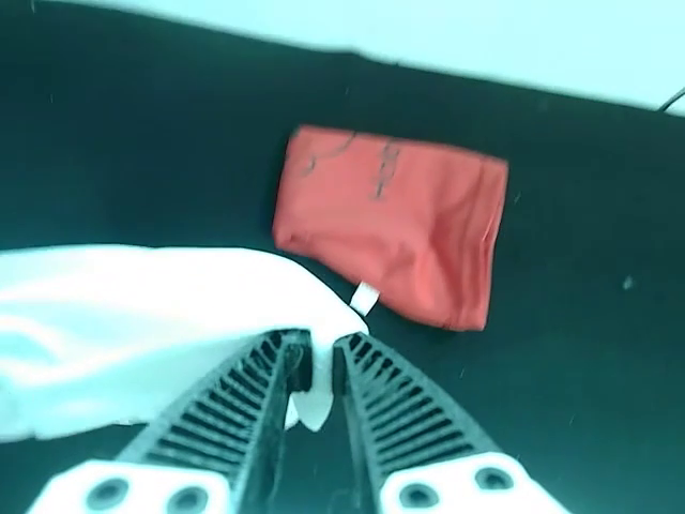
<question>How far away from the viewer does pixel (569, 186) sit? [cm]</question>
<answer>Pixel (569, 186) is at a depth of 43.0cm.</answer>
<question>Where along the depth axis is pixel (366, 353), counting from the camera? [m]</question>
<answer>In this image, the depth of pixel (366, 353) is roughly 0.115m.</answer>
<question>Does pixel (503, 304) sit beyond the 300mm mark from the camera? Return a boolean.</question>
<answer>true</answer>
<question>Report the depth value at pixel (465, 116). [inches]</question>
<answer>Measured from the camera, pixel (465, 116) is 17.3in away.</answer>
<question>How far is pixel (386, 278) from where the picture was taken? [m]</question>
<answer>Pixel (386, 278) is at a depth of 0.339m.</answer>
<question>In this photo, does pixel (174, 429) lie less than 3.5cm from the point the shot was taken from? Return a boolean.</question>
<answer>false</answer>
